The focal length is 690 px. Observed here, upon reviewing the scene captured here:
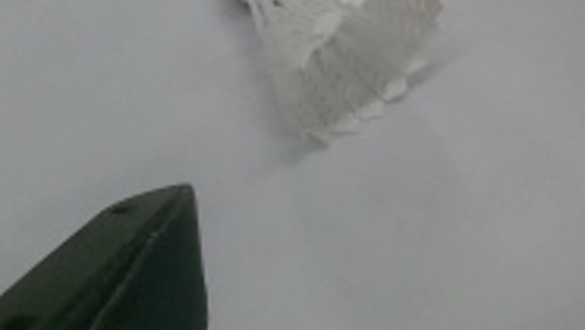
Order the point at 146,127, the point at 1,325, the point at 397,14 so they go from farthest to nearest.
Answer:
the point at 146,127, the point at 397,14, the point at 1,325

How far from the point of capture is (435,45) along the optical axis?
26.0cm

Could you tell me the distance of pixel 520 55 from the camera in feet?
0.87

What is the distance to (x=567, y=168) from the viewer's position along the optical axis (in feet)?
0.81

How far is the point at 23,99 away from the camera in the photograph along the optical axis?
9.11 inches

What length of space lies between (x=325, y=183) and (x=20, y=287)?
0.16 m

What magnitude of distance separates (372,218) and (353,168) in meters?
0.02

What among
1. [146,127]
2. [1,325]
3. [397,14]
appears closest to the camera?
[1,325]

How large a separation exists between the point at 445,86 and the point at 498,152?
3.2 cm

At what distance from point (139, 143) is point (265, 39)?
2.06 inches

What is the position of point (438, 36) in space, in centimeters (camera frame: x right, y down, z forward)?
(5.7, -5.1, 26.2)

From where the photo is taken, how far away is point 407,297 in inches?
8.69

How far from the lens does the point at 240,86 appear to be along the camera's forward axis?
0.797ft

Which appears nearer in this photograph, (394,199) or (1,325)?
(1,325)

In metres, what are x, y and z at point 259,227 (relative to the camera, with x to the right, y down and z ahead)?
(-0.010, 0.020, 0.224)

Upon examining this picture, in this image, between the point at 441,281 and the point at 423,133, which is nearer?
the point at 441,281

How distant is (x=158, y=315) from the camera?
83 mm

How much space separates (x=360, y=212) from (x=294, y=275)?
0.03 metres

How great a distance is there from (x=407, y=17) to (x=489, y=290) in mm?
96

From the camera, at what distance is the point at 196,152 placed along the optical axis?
0.760 feet

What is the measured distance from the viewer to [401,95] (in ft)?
0.82

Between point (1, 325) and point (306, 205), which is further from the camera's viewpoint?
point (306, 205)

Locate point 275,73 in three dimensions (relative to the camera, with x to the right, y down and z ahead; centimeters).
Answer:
(-0.4, -2.8, 21.6)
